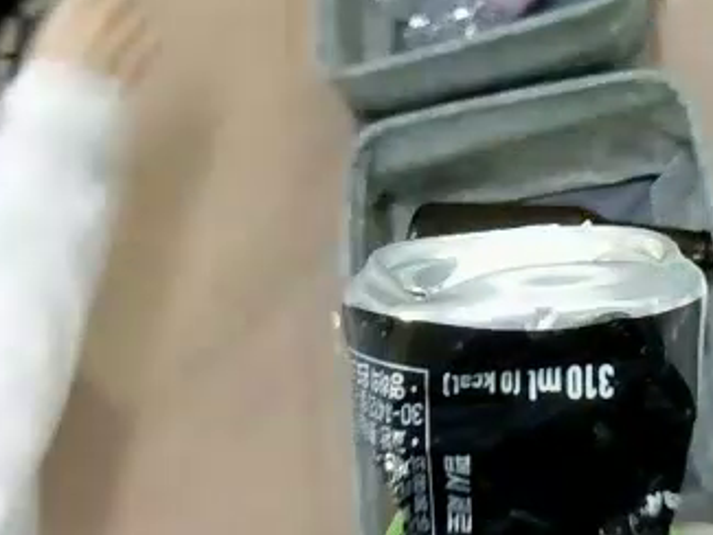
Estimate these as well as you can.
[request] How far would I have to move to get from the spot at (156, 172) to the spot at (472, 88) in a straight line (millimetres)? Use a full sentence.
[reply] The distance of the spot at (156, 172) from the spot at (472, 88) is about 301 millimetres.
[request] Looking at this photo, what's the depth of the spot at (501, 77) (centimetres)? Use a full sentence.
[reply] Measured from the camera, the spot at (501, 77) is 50.1 centimetres away.
